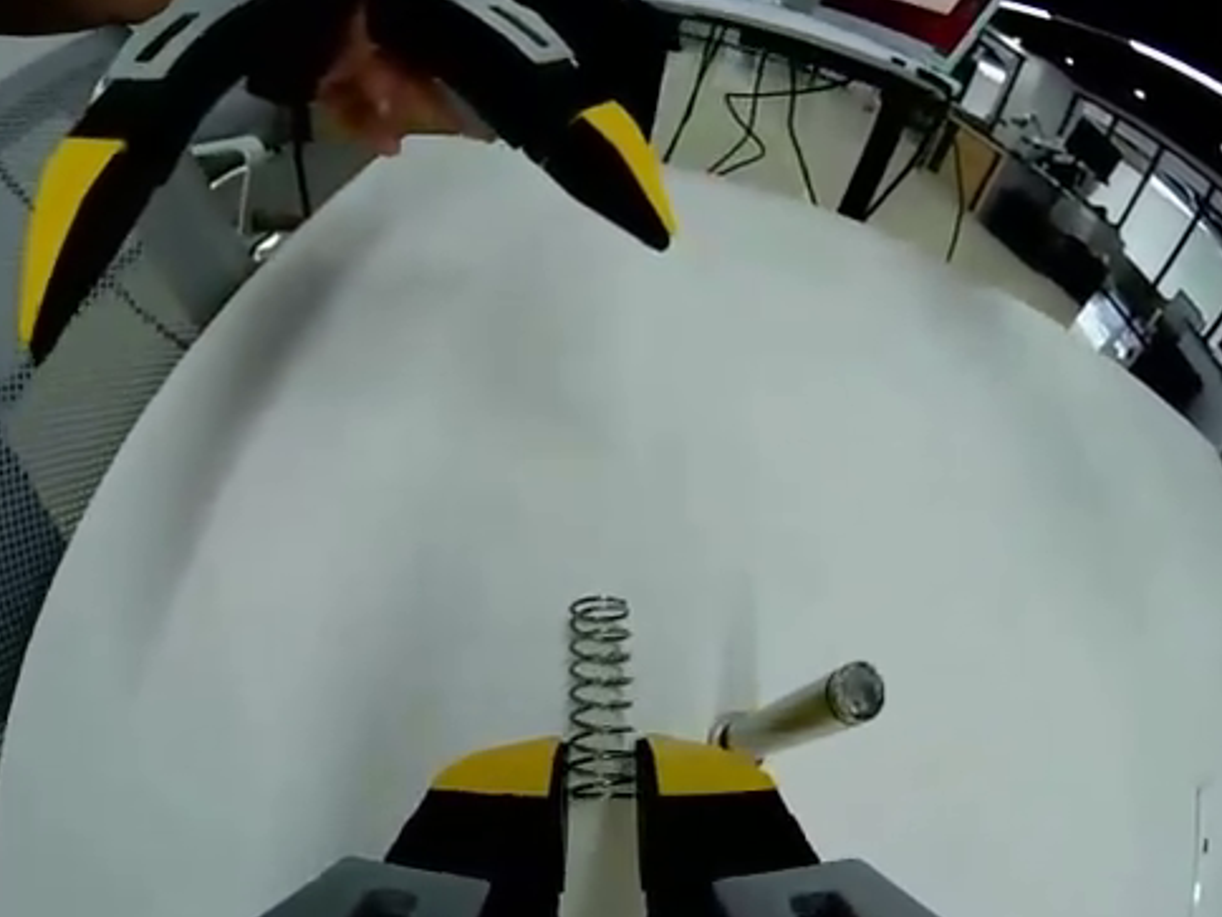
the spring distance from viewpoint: 13.3cm
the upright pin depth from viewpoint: 9.1cm
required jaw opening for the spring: 1.6cm
